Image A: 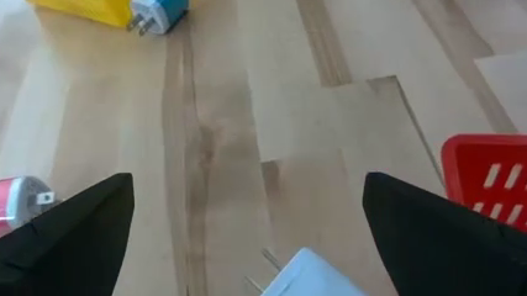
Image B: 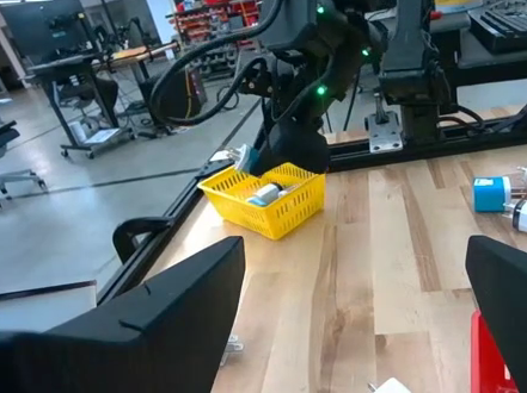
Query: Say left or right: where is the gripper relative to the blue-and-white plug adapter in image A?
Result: right
